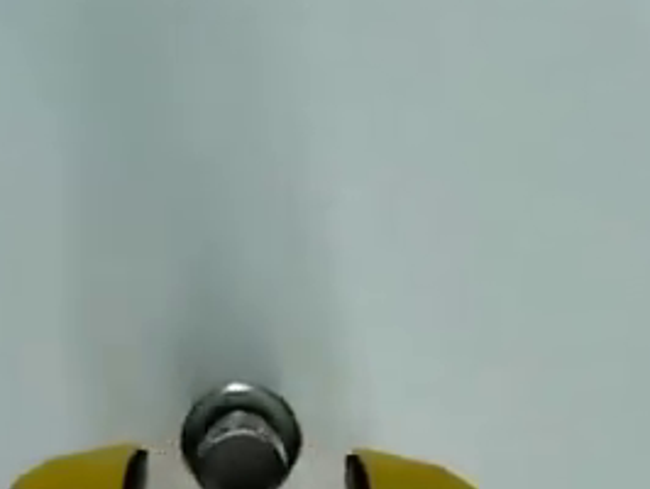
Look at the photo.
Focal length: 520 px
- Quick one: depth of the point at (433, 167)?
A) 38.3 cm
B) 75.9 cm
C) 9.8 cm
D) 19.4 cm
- D
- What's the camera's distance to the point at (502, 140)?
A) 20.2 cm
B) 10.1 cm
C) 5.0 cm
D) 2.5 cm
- A
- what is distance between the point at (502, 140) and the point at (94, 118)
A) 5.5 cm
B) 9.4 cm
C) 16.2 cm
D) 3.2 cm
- C
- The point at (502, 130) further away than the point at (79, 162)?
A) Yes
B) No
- A
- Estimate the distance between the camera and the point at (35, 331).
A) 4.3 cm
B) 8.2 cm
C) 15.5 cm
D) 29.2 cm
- C
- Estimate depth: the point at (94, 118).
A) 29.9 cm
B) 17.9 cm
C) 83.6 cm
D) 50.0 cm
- B
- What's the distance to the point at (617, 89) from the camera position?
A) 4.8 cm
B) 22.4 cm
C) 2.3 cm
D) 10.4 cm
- B
